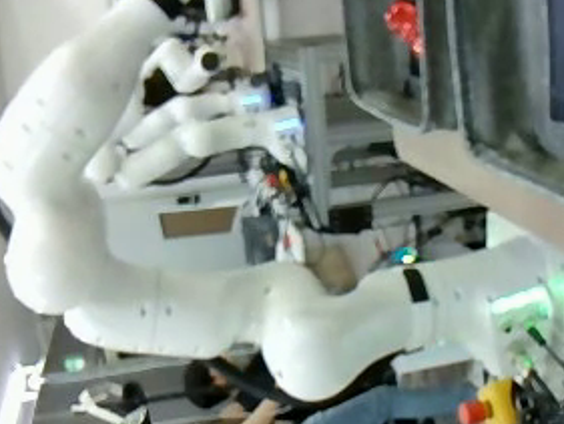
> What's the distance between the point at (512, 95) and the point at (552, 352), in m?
0.425
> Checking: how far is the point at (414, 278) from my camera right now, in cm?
94.9
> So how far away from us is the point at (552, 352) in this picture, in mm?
910
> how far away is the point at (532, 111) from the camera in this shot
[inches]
25.0
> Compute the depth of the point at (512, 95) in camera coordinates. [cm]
63.8
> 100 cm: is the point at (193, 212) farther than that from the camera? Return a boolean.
True
